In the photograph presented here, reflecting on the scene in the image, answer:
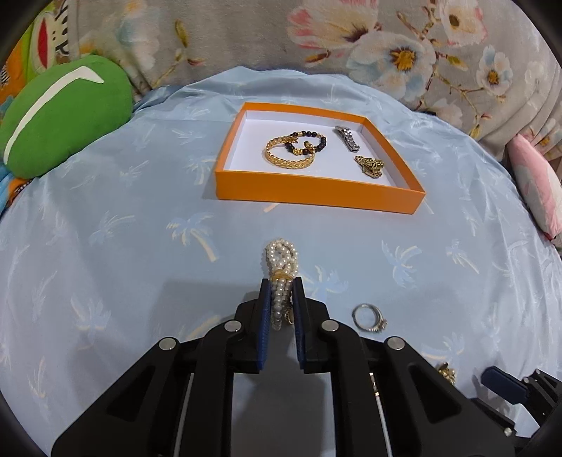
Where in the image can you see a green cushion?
(67, 113)

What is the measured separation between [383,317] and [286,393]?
0.081 meters

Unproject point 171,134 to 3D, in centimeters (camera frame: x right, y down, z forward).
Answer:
(-15.5, -13.2, 25.7)

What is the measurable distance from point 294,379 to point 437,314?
0.121 meters

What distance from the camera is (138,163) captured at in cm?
21.6

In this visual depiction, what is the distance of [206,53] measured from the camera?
31.8cm

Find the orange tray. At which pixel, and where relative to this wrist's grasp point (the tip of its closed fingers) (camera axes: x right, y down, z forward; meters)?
(316, 192), offset (0.031, -0.066, 0.054)

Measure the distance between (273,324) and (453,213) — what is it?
266 mm

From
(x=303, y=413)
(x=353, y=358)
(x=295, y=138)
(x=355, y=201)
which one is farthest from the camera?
(x=295, y=138)

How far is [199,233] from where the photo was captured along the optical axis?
0.161m

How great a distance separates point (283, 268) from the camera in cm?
14.1

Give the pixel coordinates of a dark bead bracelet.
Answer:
[311,142]

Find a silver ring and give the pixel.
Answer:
[369,317]

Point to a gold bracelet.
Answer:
(289, 155)

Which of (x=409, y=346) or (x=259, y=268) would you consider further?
(x=259, y=268)

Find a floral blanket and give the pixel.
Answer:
(386, 46)

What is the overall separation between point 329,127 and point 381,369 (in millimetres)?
351

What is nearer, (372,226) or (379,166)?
(372,226)

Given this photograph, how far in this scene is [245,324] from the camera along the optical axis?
0.267ft

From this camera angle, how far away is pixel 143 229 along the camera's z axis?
6.16 inches

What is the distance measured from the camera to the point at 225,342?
6.7 centimetres

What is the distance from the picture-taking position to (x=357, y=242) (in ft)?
0.564

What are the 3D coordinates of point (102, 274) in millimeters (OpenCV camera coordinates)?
(-138, 35, 122)
